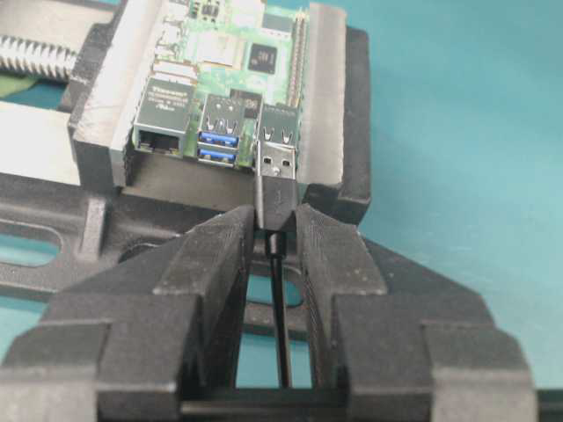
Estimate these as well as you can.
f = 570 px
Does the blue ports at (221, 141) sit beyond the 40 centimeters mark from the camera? Nope
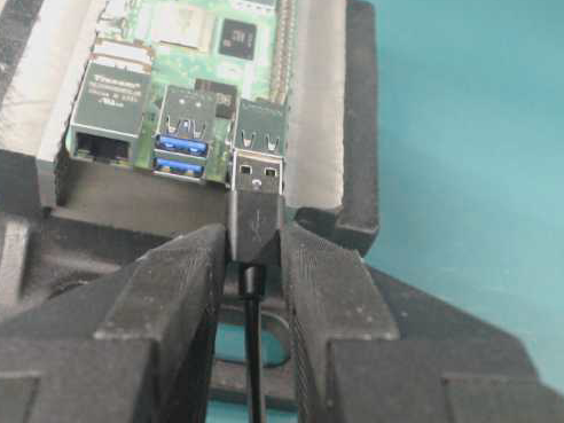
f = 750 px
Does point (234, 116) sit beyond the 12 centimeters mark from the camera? Yep
